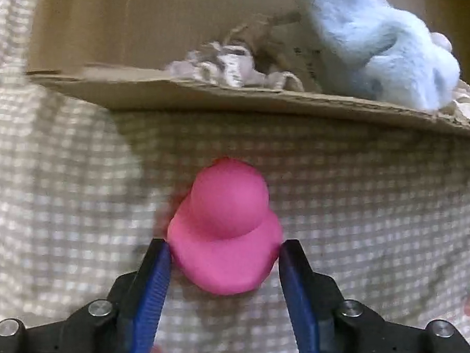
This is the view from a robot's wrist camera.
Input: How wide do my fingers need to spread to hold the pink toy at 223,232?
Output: 4.2 centimeters or so.
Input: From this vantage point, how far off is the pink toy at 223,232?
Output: It's 10.6 centimeters away.
